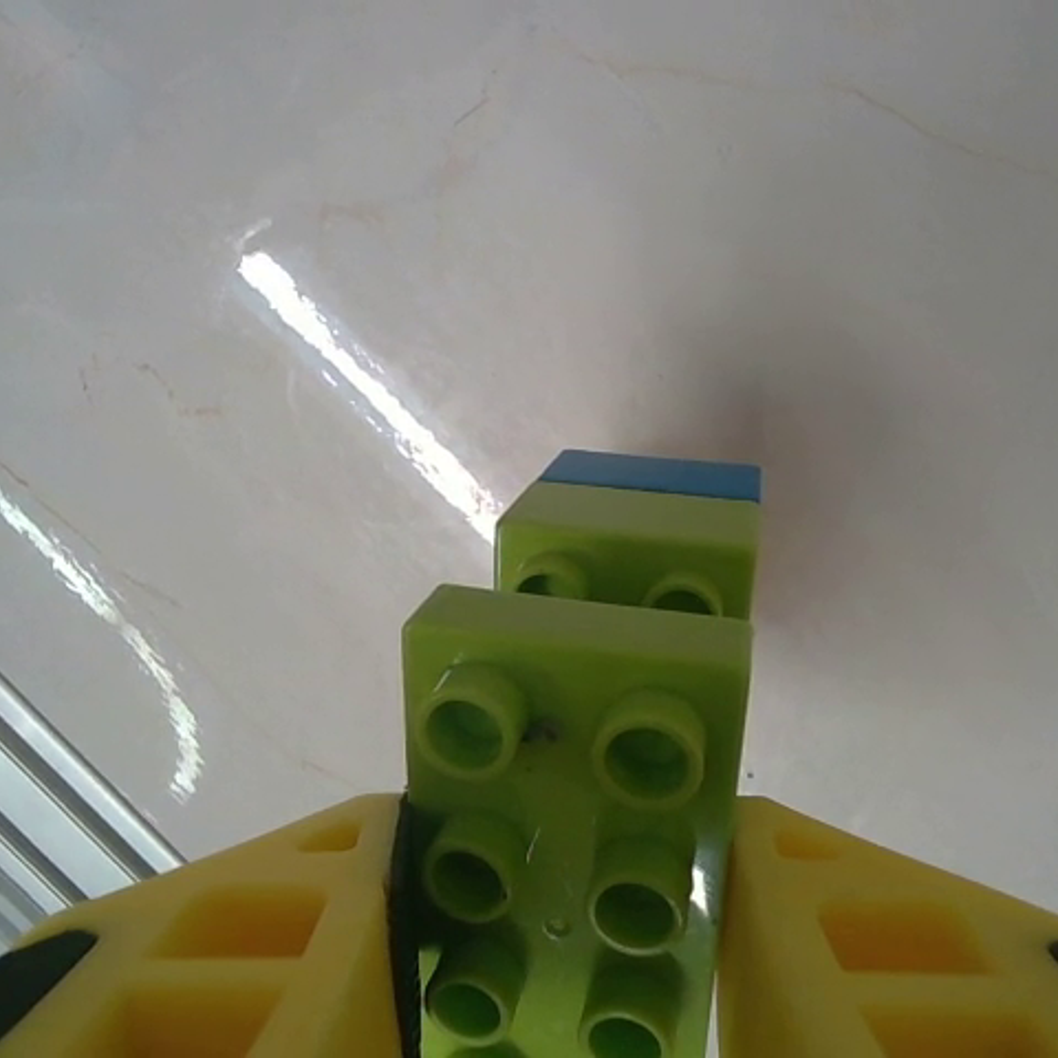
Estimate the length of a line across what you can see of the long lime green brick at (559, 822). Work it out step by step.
Actual span ~ 3.1 cm
Edges: (415, 822), (732, 822)
Span in pixels = 732 - 415 = 317 px
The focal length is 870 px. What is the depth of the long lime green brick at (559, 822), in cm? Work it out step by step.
Distance from the camera = focal length * actual span / span in pixels = 870 * 3.1 / 317 = 8.5 cm
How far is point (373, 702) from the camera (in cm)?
21.3
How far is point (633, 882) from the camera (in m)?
0.079
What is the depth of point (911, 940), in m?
0.070
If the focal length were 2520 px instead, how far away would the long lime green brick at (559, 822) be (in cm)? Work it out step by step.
Distance from the camera = focal length * actual span / span in pixels = 2520 * 3.1 / 317 = 24.6 cm
